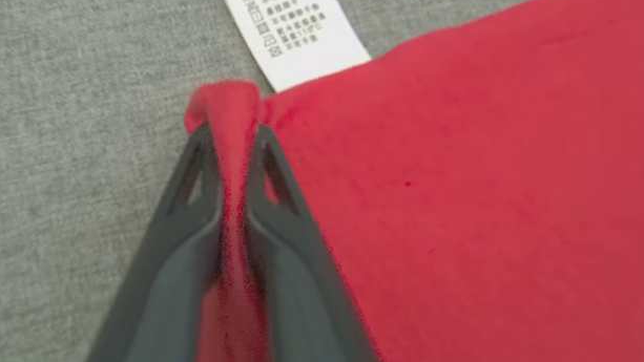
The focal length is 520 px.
**Question:** Please tell me the depth of the label at pixel x=294, y=20 as seen from the camera. Answer in millimetres.
**Answer:** Around 121 mm.

**Question:** Distance of the surface at x=600, y=246 from the lens, in millimetres?
**Answer:** Around 133 mm.

**Question:** Does the surface at x=369, y=288 sit beyond the 200 mm mark from the camera? Write 1 for yes and 0 for no.
**Answer:** 0

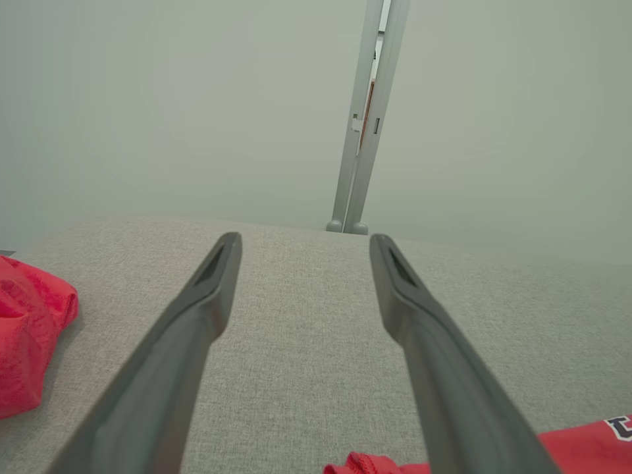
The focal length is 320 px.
**Question:** Please tell me the depth of the surface at x=247, y=400 as seen from the camera. Answer in millimetres.
**Answer:** Around 233 mm.

**Question:** Distance of the surface at x=548, y=72 from the lens, in millimetres?
**Answer:** Around 698 mm.

**Question:** Does the surface at x=33, y=446 sit beyond the 100 mm mark from the camera? Write 1 for yes and 0 for no.
**Answer:** 1

